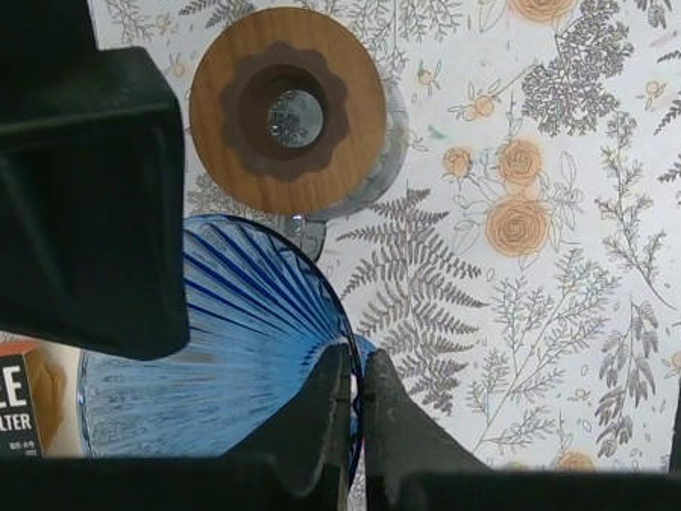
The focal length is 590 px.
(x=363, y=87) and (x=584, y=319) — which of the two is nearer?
(x=363, y=87)

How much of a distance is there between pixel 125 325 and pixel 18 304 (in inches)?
0.86

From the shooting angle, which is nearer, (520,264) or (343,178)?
(343,178)

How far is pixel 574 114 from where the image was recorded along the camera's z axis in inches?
14.59

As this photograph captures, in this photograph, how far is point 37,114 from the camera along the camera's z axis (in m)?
0.082

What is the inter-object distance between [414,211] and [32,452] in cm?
30.5

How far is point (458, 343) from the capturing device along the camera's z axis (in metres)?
0.399

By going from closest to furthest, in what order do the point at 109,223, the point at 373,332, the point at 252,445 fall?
the point at 252,445, the point at 109,223, the point at 373,332

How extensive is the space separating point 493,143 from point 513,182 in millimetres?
28

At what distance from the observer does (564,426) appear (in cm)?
39.2

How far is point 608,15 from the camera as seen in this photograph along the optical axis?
36.1 cm

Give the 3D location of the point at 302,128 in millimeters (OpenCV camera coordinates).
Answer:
(-20, -68, 320)

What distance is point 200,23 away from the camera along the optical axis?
410 millimetres

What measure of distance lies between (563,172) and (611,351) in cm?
12.2

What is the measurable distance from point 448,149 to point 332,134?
12.1cm

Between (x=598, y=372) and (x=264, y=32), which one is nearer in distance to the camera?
(x=264, y=32)

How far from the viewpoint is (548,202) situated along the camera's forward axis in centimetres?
37.9

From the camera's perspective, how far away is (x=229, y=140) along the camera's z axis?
11.92 inches

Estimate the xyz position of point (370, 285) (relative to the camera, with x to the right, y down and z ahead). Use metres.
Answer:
(0.021, 0.021, 0.407)

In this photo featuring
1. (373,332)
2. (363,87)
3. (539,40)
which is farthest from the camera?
(373,332)

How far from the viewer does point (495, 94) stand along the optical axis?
37.9 centimetres

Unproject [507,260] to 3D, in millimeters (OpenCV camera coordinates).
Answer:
(110, 3, 388)
